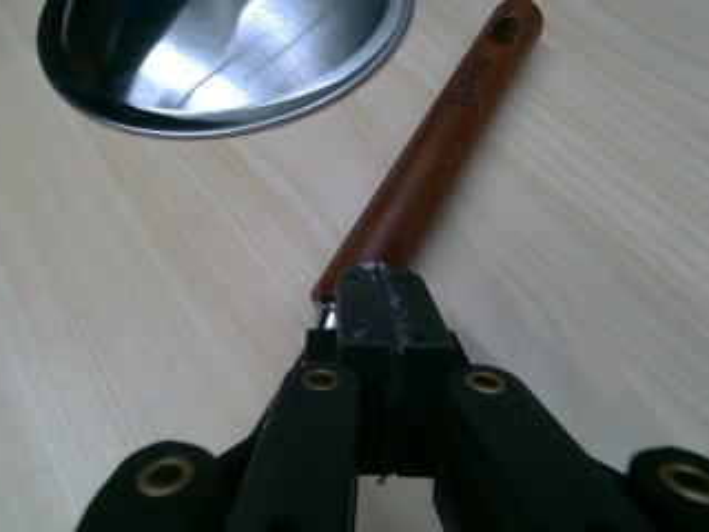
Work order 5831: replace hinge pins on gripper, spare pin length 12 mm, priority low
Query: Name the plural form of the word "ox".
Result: Oxen
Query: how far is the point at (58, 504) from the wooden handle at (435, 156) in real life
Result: 125mm.
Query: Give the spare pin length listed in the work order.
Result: The spare pin length listed is 12 mm.
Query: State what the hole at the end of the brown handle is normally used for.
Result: Hanging the utensil up
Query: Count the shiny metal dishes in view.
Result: One
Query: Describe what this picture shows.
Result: A black robotic gripper is over a utensil with a brown wooden handle on a pale wood-grain surface, with a shiny metal dish nearby.
